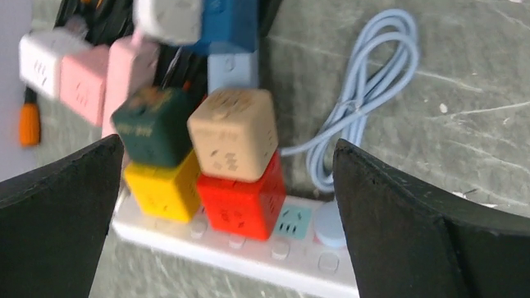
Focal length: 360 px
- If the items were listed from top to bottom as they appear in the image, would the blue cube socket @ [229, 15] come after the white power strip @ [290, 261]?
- no
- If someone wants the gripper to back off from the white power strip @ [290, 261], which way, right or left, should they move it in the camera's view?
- left
